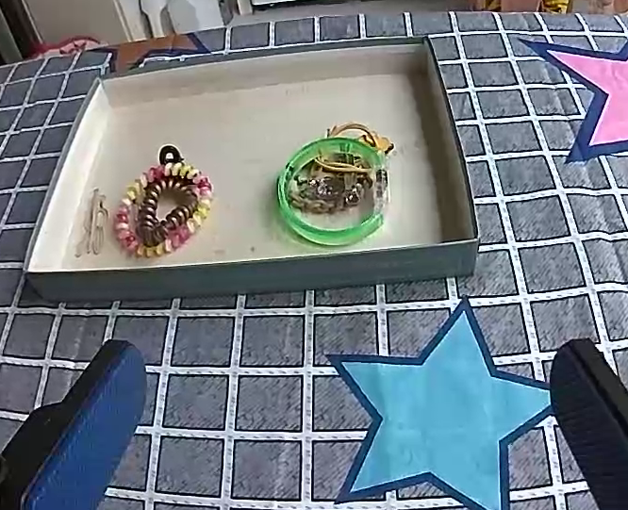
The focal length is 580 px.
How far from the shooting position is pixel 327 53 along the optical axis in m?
0.457

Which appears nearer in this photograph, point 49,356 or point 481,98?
point 49,356

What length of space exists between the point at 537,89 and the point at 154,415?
37.8 cm

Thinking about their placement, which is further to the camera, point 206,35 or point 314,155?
point 206,35

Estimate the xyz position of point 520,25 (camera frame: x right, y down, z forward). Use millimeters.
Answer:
(194, -213, 491)

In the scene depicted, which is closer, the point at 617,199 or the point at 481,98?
the point at 617,199

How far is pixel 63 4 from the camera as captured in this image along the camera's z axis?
1.181 meters

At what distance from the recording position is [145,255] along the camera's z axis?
0.385 metres

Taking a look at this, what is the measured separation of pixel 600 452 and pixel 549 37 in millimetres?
489

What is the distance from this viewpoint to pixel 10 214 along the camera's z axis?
437 mm

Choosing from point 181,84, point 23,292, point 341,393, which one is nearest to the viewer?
point 341,393

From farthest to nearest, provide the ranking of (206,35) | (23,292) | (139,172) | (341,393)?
(206,35)
(139,172)
(23,292)
(341,393)

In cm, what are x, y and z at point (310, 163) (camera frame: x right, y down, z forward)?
(-0.3, -6.4, 40.4)

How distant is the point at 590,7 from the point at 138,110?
97.2cm

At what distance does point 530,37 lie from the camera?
1.574 ft

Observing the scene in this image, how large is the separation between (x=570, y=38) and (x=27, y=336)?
1.700 feet

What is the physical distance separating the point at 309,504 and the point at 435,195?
21.6cm

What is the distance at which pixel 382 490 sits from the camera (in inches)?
11.09

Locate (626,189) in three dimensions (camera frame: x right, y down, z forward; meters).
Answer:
(0.222, -0.043, 0.369)

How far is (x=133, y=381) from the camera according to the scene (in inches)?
4.29

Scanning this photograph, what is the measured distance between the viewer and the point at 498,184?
0.389 metres

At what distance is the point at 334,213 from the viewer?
1.270 feet

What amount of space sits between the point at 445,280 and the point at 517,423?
10.1cm
